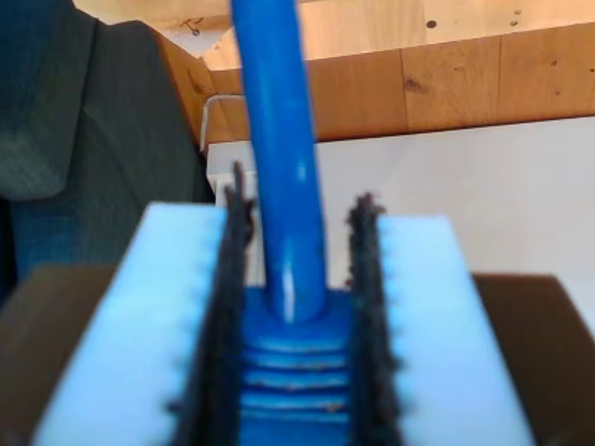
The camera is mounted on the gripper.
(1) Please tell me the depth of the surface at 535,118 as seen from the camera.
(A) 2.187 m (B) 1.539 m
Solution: A
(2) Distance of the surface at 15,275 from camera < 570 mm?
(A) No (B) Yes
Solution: A
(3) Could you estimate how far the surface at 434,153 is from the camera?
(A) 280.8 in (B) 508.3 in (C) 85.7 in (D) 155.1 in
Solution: C
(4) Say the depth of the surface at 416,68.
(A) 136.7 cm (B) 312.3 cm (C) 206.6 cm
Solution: C
